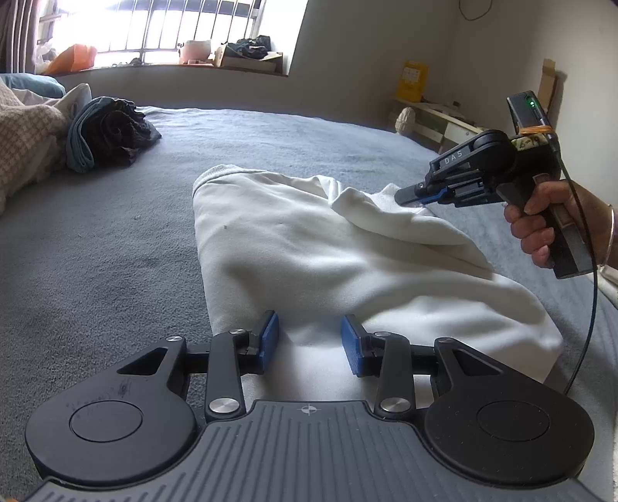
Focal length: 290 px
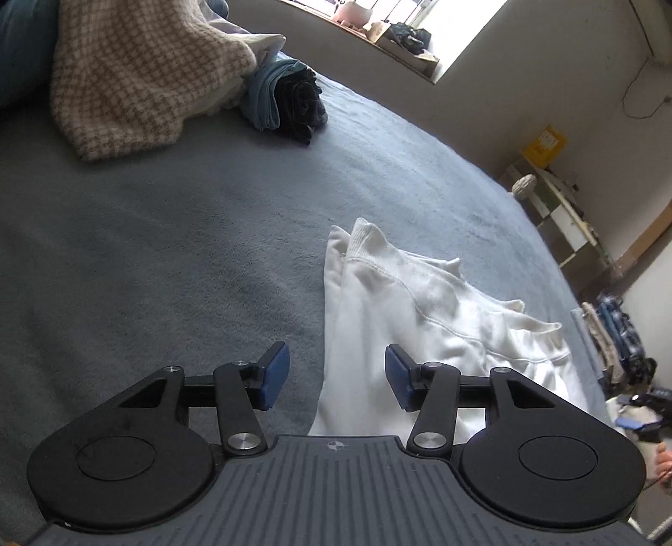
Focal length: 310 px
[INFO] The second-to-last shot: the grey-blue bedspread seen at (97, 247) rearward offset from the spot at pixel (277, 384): 0.063 metres
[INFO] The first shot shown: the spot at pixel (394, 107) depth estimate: 1.694 metres
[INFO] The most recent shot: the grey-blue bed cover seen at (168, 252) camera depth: 0.209 metres
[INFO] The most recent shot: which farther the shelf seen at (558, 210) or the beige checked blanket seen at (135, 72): the shelf
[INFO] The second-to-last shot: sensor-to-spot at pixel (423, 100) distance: 1.626 metres
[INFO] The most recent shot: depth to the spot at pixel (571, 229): 1.307 metres
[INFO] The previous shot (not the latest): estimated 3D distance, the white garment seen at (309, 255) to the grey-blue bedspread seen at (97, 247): 0.175 metres
